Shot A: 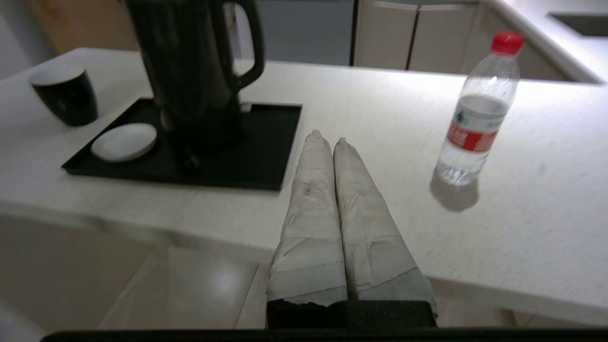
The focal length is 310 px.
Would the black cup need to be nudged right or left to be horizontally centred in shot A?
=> Right
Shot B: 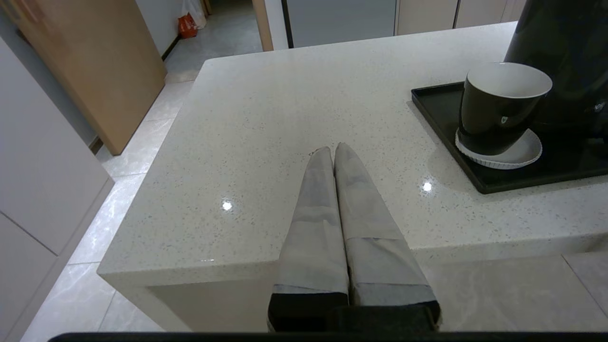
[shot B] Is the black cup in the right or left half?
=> Right
